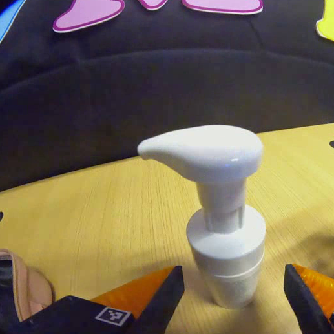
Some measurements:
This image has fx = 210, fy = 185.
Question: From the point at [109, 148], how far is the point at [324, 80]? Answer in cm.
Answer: around 57.3 cm

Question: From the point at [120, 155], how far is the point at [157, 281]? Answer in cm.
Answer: around 39.9 cm

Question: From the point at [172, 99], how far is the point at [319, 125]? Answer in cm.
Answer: around 45.4 cm

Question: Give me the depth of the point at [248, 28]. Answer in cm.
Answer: around 31.3 cm

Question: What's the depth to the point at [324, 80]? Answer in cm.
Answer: around 39.4 cm

